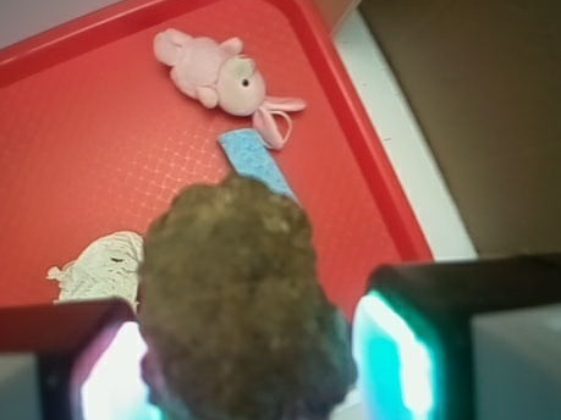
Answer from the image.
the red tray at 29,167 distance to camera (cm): 25
